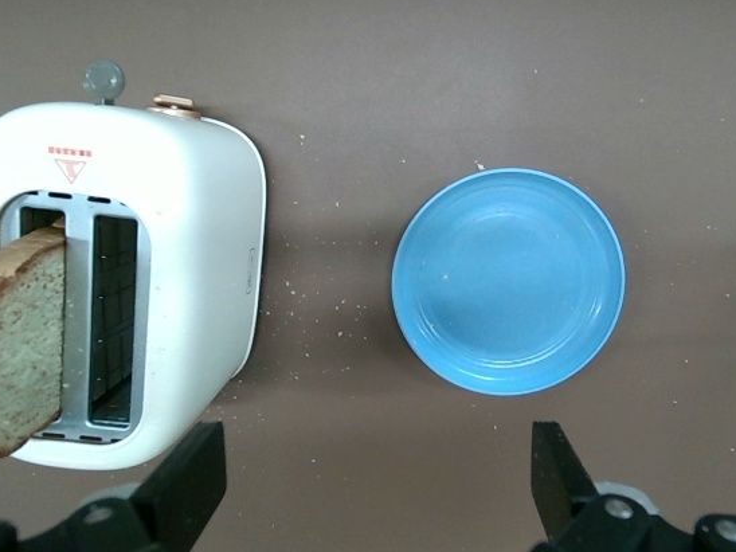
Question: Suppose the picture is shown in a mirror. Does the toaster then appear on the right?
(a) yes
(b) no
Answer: (a) yes

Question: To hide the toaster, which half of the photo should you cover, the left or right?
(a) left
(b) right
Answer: (a) left

